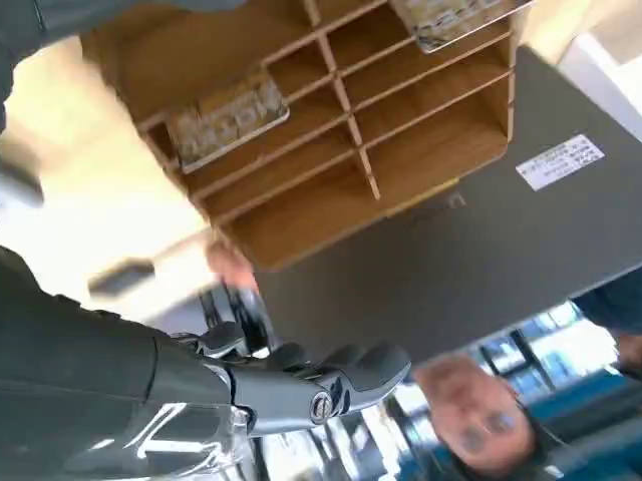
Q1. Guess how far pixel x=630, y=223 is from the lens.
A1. I'd estimate 368mm.

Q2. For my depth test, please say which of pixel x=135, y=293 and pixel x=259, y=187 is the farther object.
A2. Looks like pixel x=135, y=293.

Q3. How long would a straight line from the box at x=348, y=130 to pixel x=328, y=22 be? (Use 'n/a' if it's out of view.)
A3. 70mm

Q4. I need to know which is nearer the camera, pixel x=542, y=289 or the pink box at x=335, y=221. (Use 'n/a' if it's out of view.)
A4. n/a

